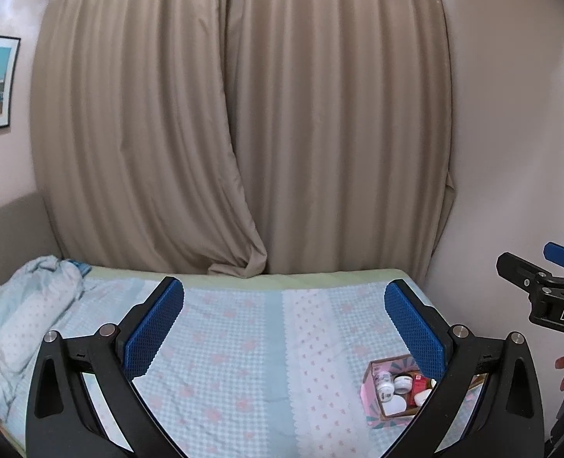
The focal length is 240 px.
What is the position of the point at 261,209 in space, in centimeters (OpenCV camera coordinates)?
(-8.0, -7.6, 94.5)

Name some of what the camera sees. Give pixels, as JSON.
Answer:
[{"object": "crumpled blue blanket", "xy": [16, 315]}]

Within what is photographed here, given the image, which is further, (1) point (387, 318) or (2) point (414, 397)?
(1) point (387, 318)

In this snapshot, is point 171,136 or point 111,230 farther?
point 111,230

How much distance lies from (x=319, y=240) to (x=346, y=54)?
0.758 meters

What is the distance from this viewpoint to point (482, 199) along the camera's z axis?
2.156ft

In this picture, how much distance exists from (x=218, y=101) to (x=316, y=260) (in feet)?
2.472

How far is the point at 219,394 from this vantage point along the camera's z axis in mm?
534

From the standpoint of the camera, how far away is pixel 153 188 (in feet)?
2.782

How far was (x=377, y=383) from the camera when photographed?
49.6 centimetres

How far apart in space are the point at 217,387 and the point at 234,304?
0.387m

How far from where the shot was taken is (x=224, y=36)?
651 millimetres

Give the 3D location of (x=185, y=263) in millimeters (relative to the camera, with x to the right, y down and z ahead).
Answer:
(-433, 159, 1011)

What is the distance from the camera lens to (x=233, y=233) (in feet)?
3.012

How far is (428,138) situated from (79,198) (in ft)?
5.201

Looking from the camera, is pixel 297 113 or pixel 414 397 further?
pixel 297 113

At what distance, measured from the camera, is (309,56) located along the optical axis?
27.47 inches

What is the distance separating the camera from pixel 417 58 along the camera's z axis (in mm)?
639
